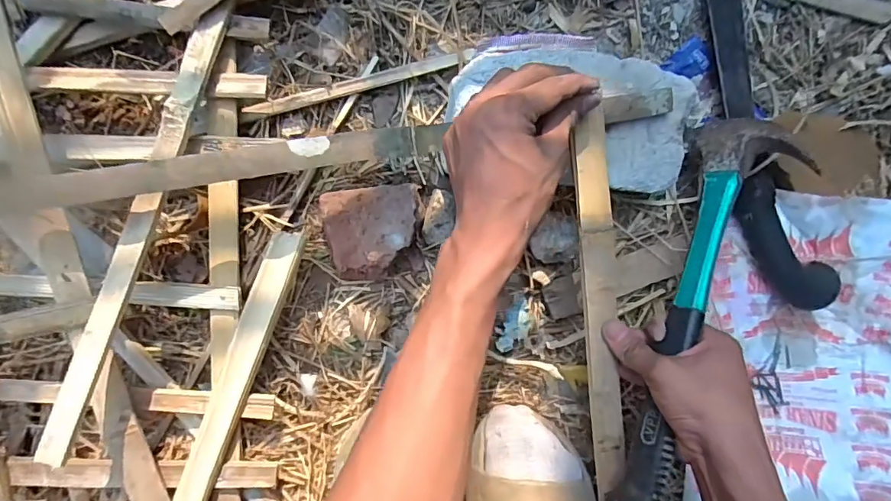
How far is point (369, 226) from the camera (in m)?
0.404
